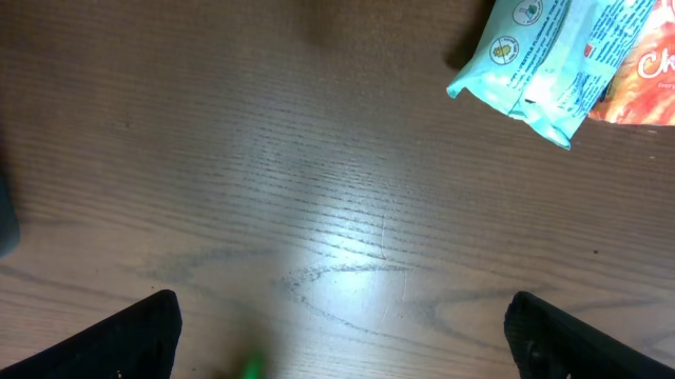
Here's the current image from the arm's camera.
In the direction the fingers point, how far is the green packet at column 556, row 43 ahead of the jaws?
Close to 10.6 cm.
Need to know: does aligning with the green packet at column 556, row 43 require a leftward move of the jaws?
No.
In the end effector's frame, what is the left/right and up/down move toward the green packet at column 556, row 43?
The gripper should go 10.4 cm right and 6.4 cm up.
